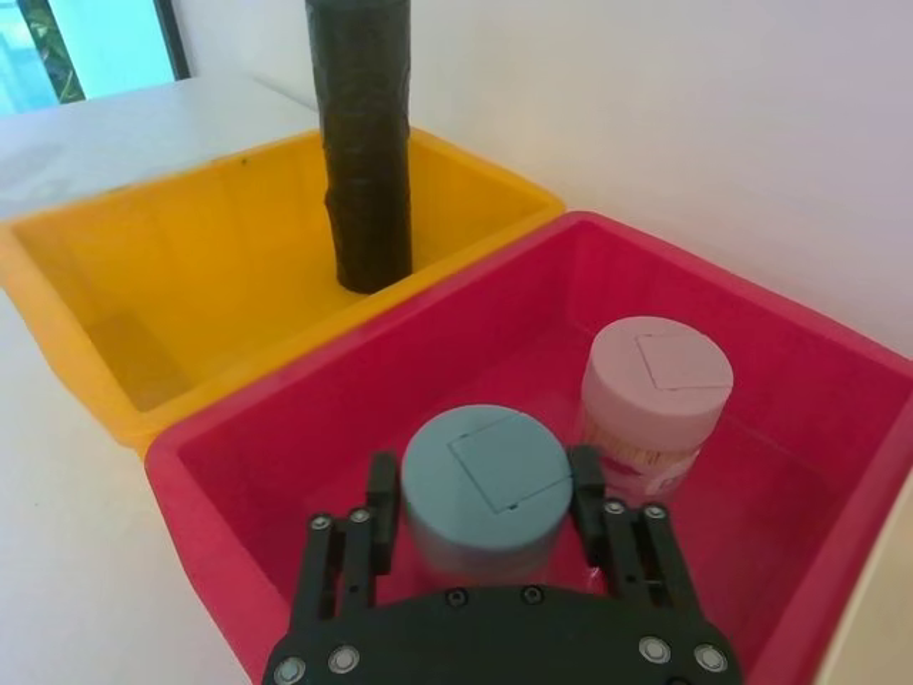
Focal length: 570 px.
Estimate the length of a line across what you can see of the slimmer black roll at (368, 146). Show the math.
Actual size ≈ 4.3 cm
Edge pixels: (324, 146), (407, 146)
Size in pixels = 407 - 324 = 83 px
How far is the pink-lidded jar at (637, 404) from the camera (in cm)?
19.6
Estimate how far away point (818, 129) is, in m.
0.27
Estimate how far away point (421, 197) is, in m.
0.38
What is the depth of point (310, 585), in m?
0.13
